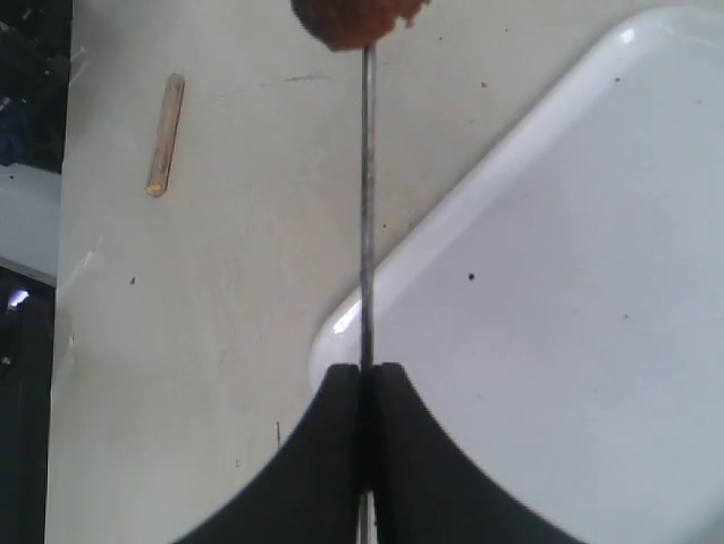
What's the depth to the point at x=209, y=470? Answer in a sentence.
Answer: The distance from the camera to the point at x=209, y=470 is 12.7in.
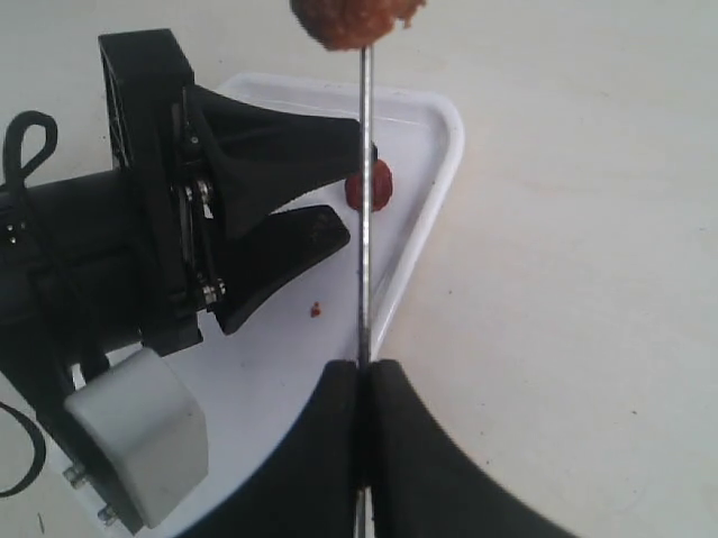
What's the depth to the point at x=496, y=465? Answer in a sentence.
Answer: The distance from the camera to the point at x=496, y=465 is 7.7in.
